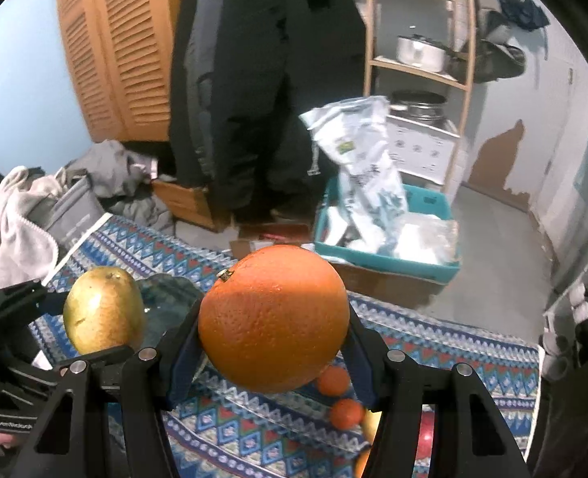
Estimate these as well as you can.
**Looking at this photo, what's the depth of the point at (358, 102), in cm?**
48.1 centimetres

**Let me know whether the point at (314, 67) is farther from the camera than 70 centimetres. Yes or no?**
no

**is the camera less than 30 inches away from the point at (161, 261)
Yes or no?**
yes

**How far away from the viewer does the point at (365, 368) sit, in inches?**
2.8 inches

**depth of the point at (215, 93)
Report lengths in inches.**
18.6 inches

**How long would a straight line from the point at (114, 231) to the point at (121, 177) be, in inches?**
14.7 inches

